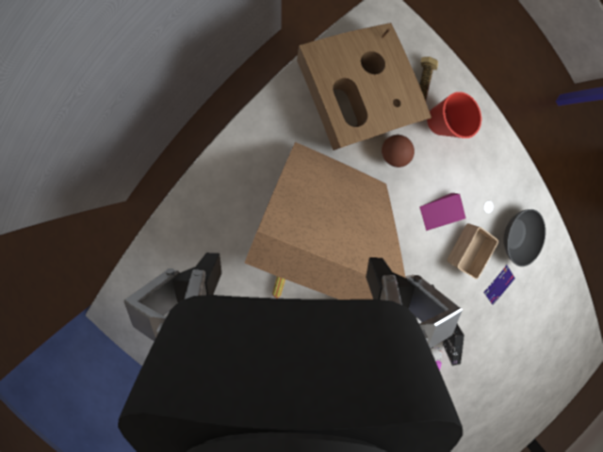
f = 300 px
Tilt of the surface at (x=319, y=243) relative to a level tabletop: 62 deg
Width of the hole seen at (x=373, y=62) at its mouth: 41 millimetres
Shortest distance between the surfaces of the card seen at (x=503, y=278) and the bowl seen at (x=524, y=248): 27 millimetres
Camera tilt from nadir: 11 deg
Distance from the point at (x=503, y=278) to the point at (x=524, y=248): 84 millimetres
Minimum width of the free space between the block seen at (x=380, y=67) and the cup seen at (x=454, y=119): 18 millimetres
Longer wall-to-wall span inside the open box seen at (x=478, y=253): 87 millimetres
